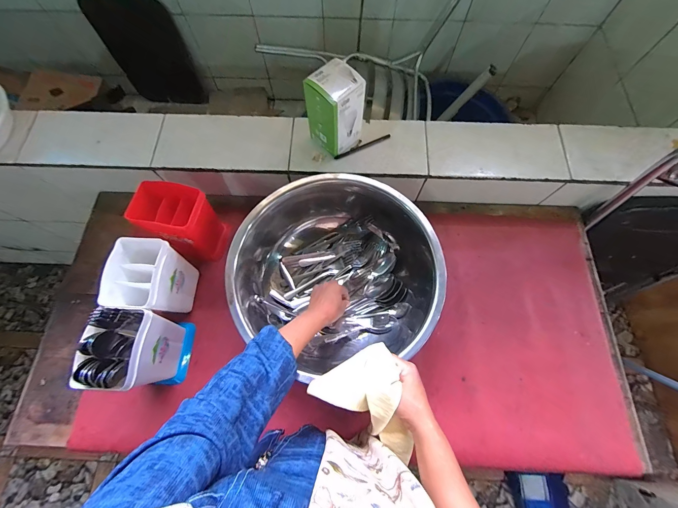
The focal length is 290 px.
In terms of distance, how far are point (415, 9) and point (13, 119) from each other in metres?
1.386

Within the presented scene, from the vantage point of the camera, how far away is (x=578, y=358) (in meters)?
0.580

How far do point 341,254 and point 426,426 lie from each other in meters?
0.373

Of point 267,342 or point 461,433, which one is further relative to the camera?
point 461,433

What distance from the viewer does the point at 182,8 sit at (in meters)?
1.300

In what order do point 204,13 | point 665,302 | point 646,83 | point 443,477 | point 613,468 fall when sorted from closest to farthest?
point 443,477, point 613,468, point 646,83, point 665,302, point 204,13

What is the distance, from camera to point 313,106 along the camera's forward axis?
1.797 feet

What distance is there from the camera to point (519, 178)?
624mm

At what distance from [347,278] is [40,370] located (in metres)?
0.643

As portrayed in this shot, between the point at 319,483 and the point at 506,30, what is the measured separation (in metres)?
1.699

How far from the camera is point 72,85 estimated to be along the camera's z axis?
4.665 feet

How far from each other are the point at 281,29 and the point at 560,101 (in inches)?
54.28

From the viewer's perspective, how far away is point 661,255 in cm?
82.8

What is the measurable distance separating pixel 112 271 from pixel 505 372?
764 millimetres

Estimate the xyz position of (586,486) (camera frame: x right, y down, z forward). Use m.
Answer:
(0.915, 0.863, 1.073)

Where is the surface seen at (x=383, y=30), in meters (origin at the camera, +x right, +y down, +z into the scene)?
(0.199, -0.994, 1.286)

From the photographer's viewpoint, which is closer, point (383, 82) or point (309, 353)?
point (309, 353)

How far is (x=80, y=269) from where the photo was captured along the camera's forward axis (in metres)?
0.649

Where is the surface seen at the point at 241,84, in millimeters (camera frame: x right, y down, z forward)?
(-523, -909, 1553)

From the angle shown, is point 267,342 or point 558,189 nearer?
point 267,342

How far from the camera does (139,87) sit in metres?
1.543

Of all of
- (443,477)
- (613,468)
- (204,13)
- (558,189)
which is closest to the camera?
(443,477)

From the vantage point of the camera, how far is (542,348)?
58.3cm
